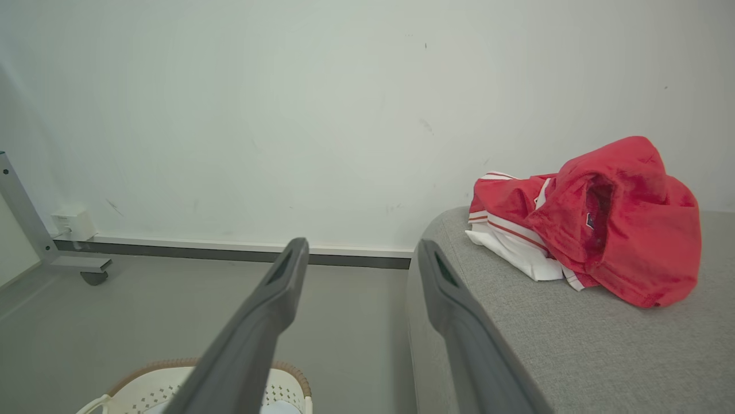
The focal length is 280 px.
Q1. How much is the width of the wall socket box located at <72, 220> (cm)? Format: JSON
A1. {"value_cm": 10}

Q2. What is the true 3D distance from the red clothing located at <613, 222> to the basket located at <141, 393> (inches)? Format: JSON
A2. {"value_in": 26}

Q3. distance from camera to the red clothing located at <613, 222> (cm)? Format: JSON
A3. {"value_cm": 26}

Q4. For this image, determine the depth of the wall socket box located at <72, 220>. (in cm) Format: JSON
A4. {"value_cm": 80}

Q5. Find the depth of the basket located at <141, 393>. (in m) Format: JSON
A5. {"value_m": 0.42}

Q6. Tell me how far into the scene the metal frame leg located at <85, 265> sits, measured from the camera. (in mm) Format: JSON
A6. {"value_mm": 741}

